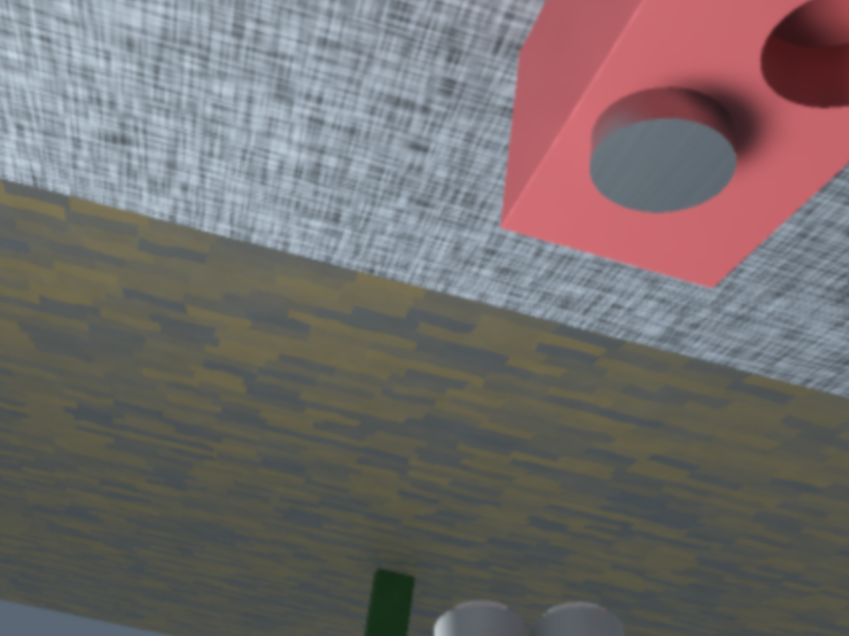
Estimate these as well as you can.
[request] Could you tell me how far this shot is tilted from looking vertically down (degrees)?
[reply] ~59 degrees.
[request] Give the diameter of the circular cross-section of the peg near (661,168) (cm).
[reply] ~3.0cm.
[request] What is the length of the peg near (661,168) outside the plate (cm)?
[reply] ~0.9cm.
